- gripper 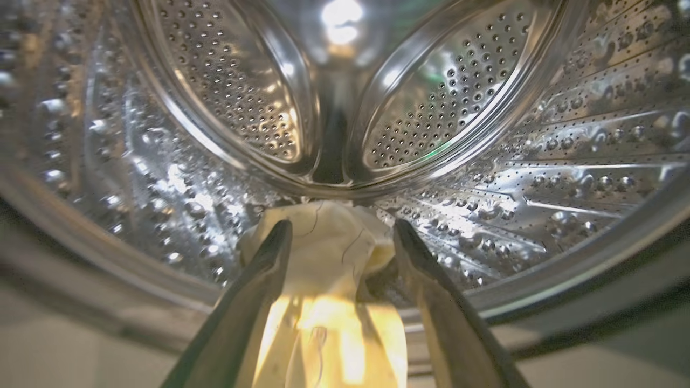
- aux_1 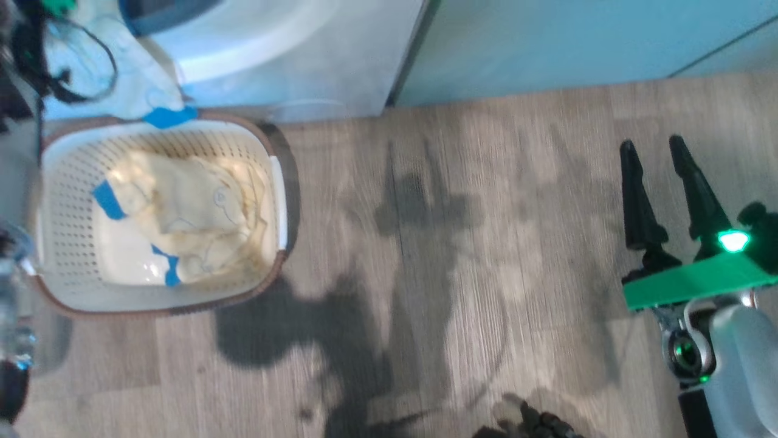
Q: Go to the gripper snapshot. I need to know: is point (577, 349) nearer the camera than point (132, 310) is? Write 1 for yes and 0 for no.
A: 1
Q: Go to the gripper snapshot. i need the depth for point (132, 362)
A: 13.0 cm
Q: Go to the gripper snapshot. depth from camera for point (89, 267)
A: 13.9 cm
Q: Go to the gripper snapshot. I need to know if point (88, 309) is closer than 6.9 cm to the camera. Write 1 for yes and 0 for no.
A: 0
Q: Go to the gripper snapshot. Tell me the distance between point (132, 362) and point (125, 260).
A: 6.1 cm
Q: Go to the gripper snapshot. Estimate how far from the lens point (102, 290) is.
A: 13.9 cm
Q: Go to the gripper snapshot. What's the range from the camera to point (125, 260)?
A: 16.1 cm
